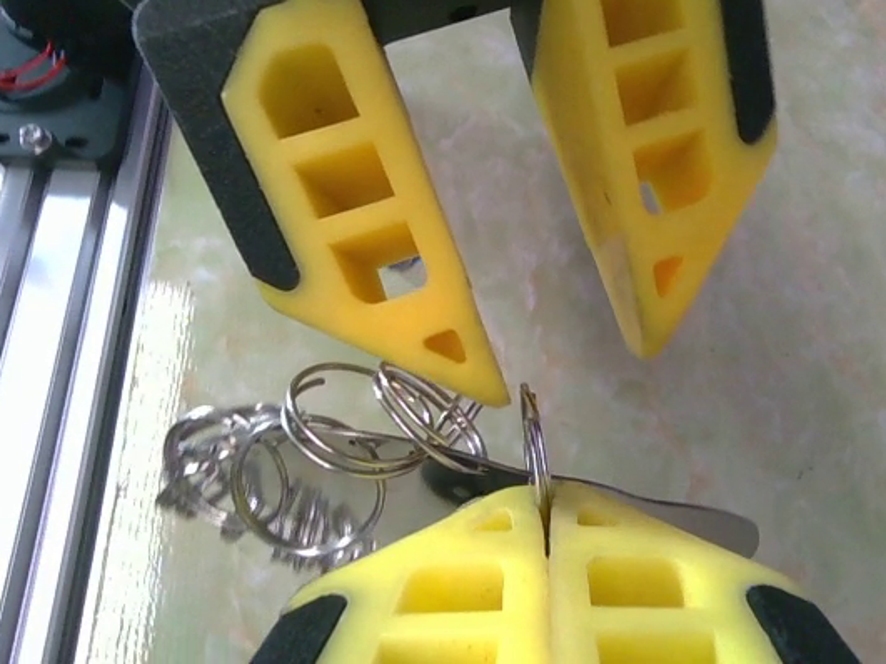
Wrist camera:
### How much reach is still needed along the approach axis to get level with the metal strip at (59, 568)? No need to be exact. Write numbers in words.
twelve centimetres

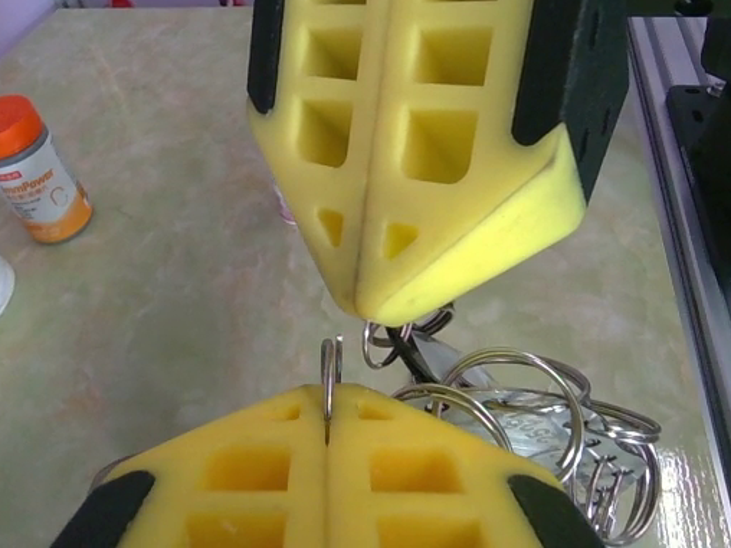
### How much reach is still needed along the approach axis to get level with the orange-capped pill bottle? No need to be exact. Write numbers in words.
twenty-eight centimetres

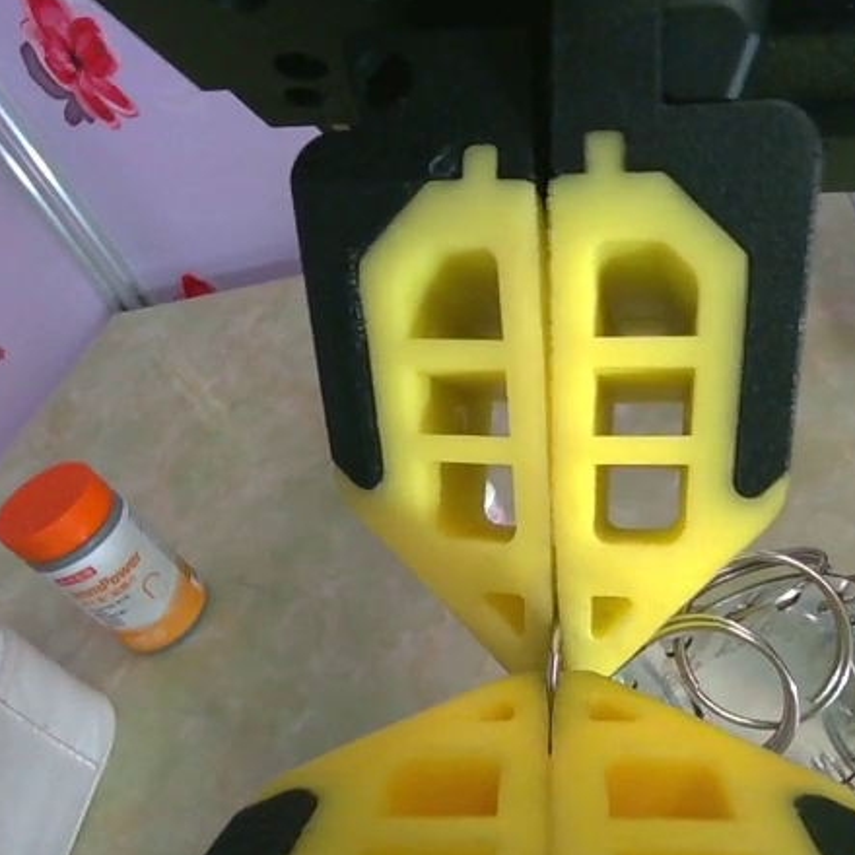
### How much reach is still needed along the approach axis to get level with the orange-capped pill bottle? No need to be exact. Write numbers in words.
twenty-two centimetres

